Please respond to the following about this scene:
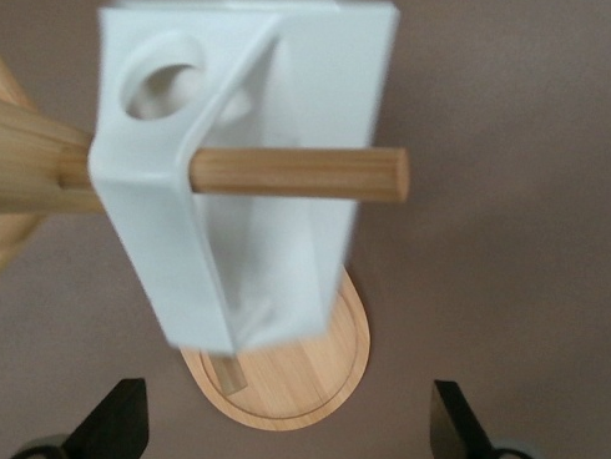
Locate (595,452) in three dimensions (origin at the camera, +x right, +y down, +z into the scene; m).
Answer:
(0.232, 0.178, 0.377)

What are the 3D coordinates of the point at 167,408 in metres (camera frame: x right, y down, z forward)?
(-0.106, 0.137, 0.374)

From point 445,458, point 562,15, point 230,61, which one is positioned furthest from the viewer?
point 562,15

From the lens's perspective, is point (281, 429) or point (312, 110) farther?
point (281, 429)

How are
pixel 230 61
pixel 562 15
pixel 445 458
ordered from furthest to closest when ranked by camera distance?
pixel 562 15 > pixel 445 458 > pixel 230 61

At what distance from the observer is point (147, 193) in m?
0.101

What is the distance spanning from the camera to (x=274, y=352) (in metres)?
0.363

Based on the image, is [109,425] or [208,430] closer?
[109,425]

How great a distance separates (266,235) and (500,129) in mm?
301

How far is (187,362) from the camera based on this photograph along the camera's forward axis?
362 millimetres

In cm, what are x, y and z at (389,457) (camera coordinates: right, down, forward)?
(6.6, 17.9, 37.6)

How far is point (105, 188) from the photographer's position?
103 millimetres

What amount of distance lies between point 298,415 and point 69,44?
328 mm

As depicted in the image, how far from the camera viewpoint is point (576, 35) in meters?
0.366

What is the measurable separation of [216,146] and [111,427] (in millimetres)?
79

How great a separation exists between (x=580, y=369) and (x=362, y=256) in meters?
0.197

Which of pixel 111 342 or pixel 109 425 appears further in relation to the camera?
pixel 111 342

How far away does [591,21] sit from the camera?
14.41 inches

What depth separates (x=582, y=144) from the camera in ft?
1.211

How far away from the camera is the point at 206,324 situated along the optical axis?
0.123m

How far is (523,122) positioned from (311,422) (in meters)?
0.282

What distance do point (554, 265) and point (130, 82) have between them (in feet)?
1.164

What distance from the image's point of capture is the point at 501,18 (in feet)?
1.199
